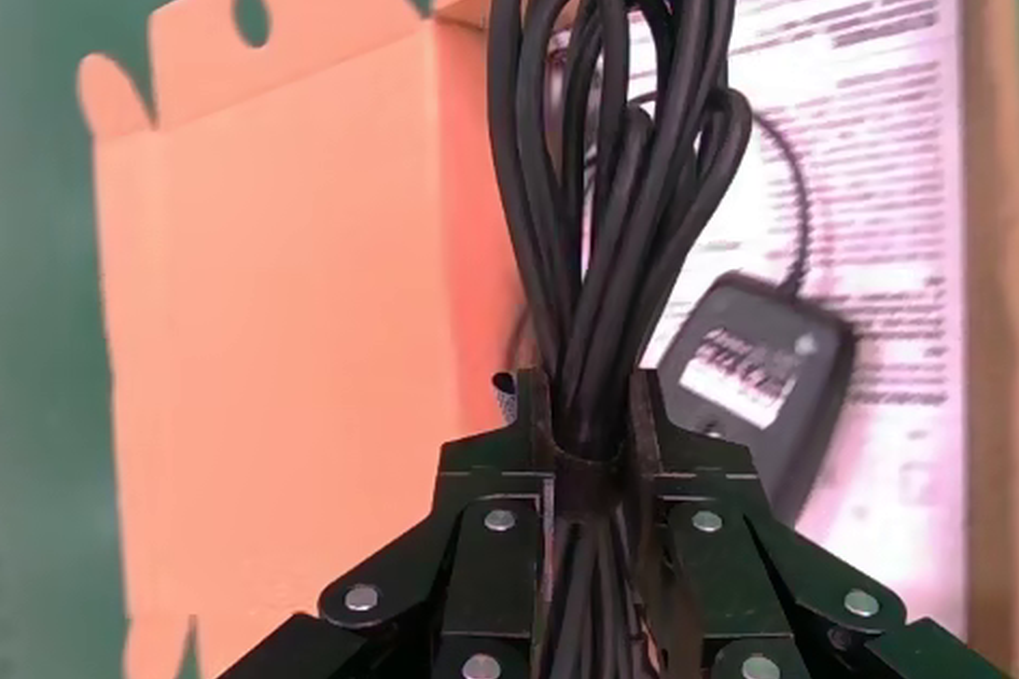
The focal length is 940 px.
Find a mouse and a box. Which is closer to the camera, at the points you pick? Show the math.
Mouse: pixel (750, 380), depth ≈ 27.5 cm
Box: pixel (1002, 289), depth ≈ 23.2 cm
Depths: 23.2 < 27.5
Closer: box
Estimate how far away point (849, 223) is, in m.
0.263
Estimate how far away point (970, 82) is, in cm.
23.8
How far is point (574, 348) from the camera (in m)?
0.153
